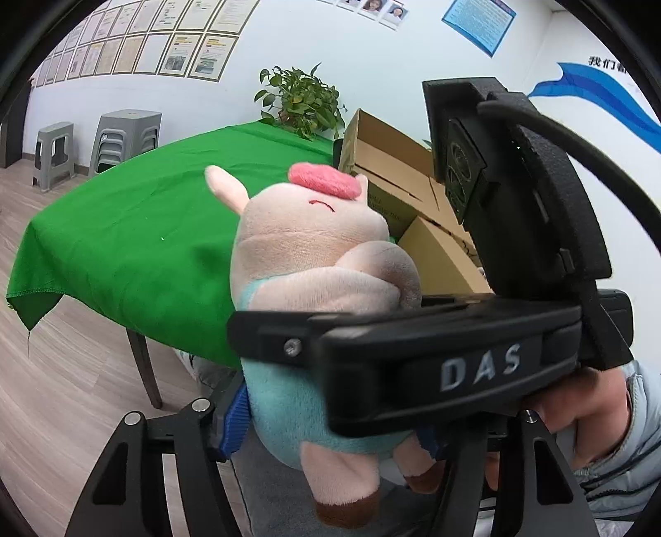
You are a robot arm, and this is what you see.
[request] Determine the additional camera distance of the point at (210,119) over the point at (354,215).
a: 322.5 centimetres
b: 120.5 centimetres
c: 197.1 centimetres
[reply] b: 120.5 centimetres
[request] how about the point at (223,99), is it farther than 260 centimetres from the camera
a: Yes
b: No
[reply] b: No
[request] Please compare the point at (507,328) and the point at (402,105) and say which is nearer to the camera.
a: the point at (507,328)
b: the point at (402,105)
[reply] a: the point at (507,328)
